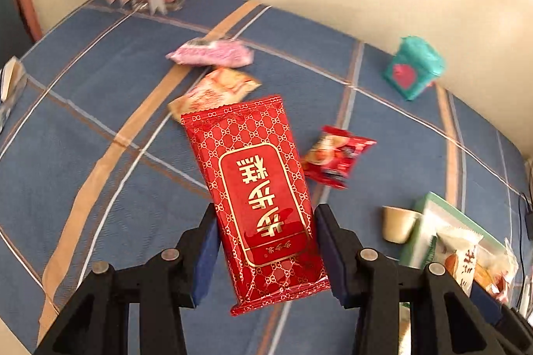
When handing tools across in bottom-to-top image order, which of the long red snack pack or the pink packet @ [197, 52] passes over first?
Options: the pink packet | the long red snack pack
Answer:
the long red snack pack
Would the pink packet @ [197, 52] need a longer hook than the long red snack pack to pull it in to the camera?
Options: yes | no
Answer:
yes
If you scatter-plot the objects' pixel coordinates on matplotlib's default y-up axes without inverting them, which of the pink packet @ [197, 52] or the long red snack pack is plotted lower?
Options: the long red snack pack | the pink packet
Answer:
the pink packet
